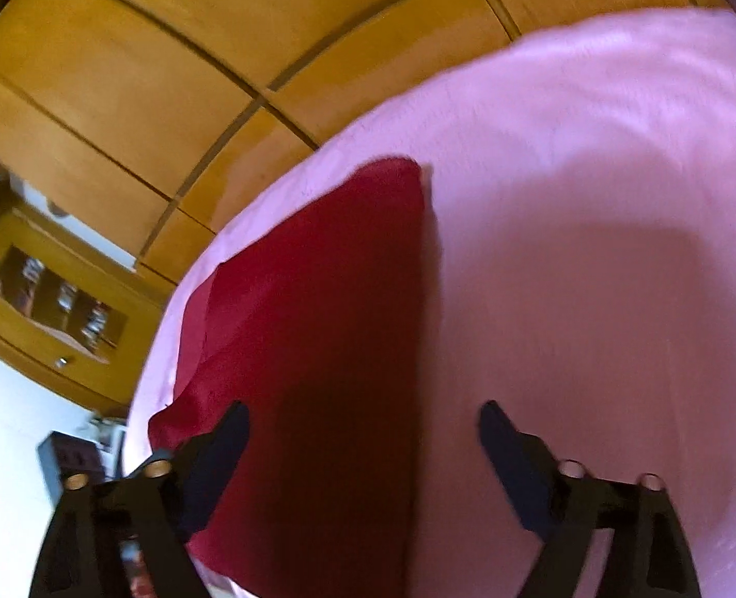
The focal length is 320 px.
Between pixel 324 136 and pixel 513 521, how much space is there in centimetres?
58.6

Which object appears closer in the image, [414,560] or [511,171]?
[414,560]

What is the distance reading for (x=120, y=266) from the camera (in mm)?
1683

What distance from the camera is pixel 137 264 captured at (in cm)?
85.6

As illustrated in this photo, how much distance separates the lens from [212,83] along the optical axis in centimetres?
40.8

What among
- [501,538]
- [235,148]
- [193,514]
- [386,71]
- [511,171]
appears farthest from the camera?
[235,148]

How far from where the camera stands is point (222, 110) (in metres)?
0.458

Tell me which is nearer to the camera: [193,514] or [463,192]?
[193,514]

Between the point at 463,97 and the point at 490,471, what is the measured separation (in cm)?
34.6

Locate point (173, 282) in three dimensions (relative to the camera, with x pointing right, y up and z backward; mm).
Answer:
(-663, 67, -942)

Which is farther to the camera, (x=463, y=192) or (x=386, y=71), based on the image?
(x=386, y=71)

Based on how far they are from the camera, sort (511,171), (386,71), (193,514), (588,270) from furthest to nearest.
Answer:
1. (386,71)
2. (511,171)
3. (588,270)
4. (193,514)

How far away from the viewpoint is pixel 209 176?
58.9 centimetres

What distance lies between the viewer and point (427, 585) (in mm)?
106

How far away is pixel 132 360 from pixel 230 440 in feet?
7.116

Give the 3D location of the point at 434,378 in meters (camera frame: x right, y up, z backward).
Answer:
(0.037, -0.043, -0.169)

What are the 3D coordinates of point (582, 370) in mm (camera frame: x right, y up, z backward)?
(99, -31, -120)

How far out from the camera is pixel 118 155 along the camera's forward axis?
1.642 ft

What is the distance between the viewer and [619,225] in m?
0.131

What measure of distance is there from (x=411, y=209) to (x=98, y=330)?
2299 mm

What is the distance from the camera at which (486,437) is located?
0.348ft

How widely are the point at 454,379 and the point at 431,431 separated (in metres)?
0.030

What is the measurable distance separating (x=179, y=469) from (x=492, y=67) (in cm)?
43.5
